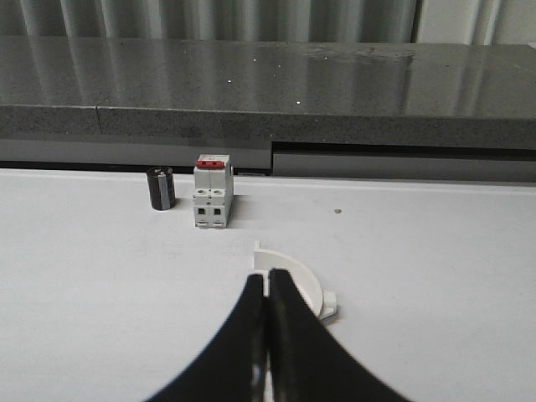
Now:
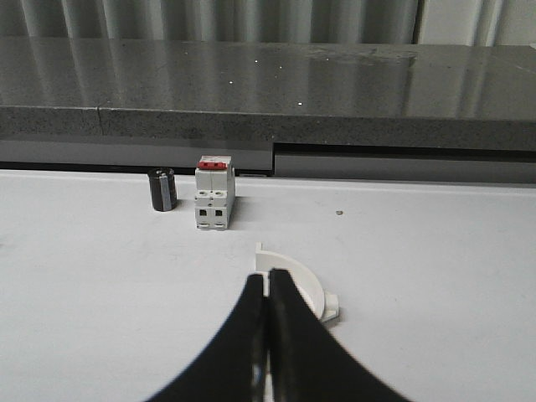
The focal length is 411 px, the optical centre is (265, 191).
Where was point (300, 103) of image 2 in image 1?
[298, 102]
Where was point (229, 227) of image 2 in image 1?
[227, 225]
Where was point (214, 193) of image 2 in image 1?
[213, 191]
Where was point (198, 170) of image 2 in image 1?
[196, 169]
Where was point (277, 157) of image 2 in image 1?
[276, 155]
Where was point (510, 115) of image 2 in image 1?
[508, 114]
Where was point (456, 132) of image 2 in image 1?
[453, 131]
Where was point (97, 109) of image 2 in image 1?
[96, 108]
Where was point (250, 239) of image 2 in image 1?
[249, 237]
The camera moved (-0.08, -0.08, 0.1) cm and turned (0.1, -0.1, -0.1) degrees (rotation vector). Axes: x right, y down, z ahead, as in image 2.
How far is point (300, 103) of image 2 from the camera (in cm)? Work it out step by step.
In image 1: (298, 102)
Lens distortion: small
Without the rotation = (298, 102) rotated by (-0.1, 0.1, 0.1) degrees = (299, 103)
Parallax in x = 299 - 300 = -1 px, too small to triangulate
Depth by eye ≈ 56.8 cm
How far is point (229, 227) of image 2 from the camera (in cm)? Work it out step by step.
In image 1: (227, 225)
Lens distortion: small
Without the rotation = (227, 225) rotated by (-0.1, 0.1, 0.1) degrees = (228, 226)
Parallax in x = 228 - 229 = -1 px, too small to triangulate
Depth by eye ≈ 46.8 cm
